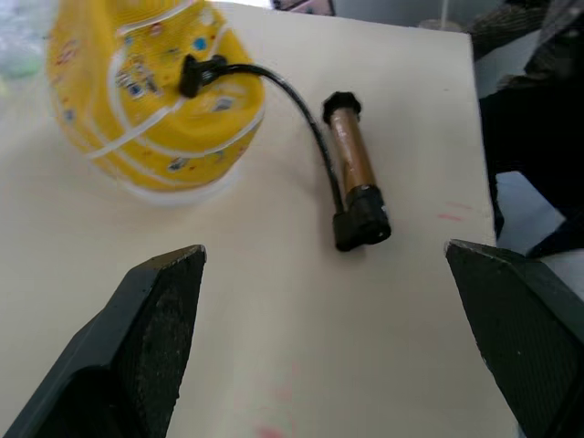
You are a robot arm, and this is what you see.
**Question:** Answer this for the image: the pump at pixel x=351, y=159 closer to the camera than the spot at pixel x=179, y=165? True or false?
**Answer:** False.

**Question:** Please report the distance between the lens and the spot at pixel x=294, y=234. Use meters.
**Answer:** Somewhere near 0.294 meters.

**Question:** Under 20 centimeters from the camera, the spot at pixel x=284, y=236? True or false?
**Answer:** False.

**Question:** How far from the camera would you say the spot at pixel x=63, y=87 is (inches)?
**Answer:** 9.4 inches, roughly.

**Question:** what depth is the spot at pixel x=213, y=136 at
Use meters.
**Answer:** Somewhere near 0.243 meters.

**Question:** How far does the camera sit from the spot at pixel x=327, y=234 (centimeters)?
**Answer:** It's 29.4 centimeters away.

